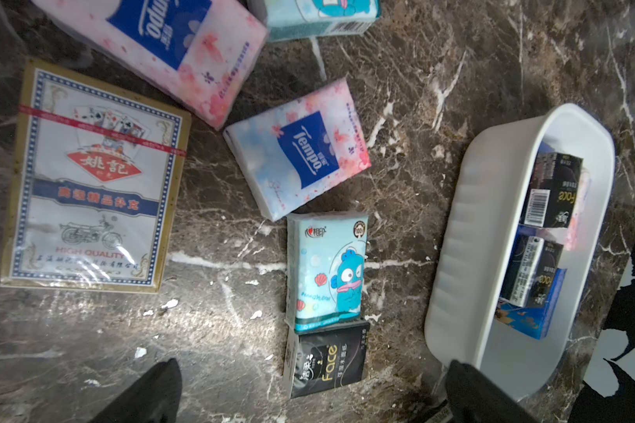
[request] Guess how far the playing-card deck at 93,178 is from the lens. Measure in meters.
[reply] 0.116 m
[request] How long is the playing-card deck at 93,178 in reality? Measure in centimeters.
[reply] 8.6 cm
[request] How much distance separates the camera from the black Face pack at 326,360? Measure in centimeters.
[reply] 19.1 cm
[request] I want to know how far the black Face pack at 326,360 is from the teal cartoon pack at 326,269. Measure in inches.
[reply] 2.7 in
